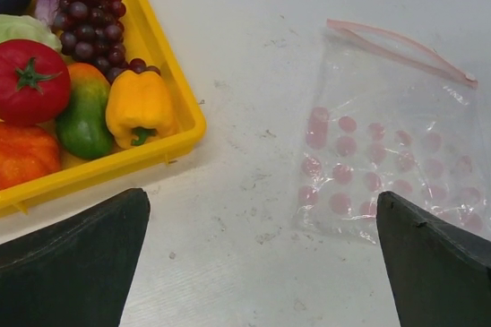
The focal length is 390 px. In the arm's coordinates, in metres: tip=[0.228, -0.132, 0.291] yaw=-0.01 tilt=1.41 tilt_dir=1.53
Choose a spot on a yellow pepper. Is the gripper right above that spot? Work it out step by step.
Yellow pepper: at (141, 117)
Where the gripper would land: (215, 306)
Error right in the picture ~ -0.097 m
Error up in the picture ~ 0.170 m
Picture right, in the arm's axes = (cos(yaw), sin(yaw)) = (cos(-0.01), sin(-0.01)) = (1.000, -0.010)
Picture up, in the arm's axes = (-sin(yaw), cos(yaw)) = (0.010, 1.000)
Move = error right * picture right + error up * picture up = -0.097 * (1.000, -0.010) + 0.170 * (0.010, 1.000) = (-0.095, 0.171) m
New position = tip + move = (0.228, -0.132) + (-0.095, 0.171) = (0.133, 0.039) m
Length of the move = sqrt((-0.095)**2 + 0.171**2) = 0.196 m
Lined up (within 0.02 m)? 0.196 >= 0.02, so no
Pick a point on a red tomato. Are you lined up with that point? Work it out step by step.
Red tomato: at (21, 70)
Where the gripper would land: (215, 306)
Error right in the picture ~ -0.198 m
Error up in the picture ~ 0.175 m
Picture right, in the arm's axes = (cos(yaw), sin(yaw)) = (cos(-0.01), sin(-0.01)) = (1.000, -0.010)
Picture up, in the arm's axes = (-sin(yaw), cos(yaw)) = (0.010, 1.000)
Move = error right * picture right + error up * picture up = -0.198 * (1.000, -0.010) + 0.175 * (0.010, 1.000) = (-0.196, 0.177) m
New position = tip + move = (0.228, -0.132) + (-0.196, 0.177) = (0.032, 0.045) m
Length of the move = sqrt((-0.196)**2 + 0.177**2) = 0.264 m
Lined up (within 0.02 m)? 0.264 >= 0.02, so no
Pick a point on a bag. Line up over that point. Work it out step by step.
Bag: at (394, 140)
Where the gripper would land: (215, 306)
Error right in the picture ~ 0.223 m
Error up in the picture ~ 0.220 m
Picture right, in the arm's axes = (cos(yaw), sin(yaw)) = (cos(-0.01), sin(-0.01)) = (1.000, -0.010)
Picture up, in the arm's axes = (-sin(yaw), cos(yaw)) = (0.010, 1.000)
Move = error right * picture right + error up * picture up = 0.223 * (1.000, -0.010) + 0.220 * (0.010, 1.000) = (0.225, 0.218) m
New position = tip + move = (0.228, -0.132) + (0.225, 0.218) = (0.453, 0.086) m
Length of the move = sqrt(0.225**2 + 0.218**2) = 0.313 m
Lined up to begin with (within 0.02 m)? 0.313 >= 0.02, so no
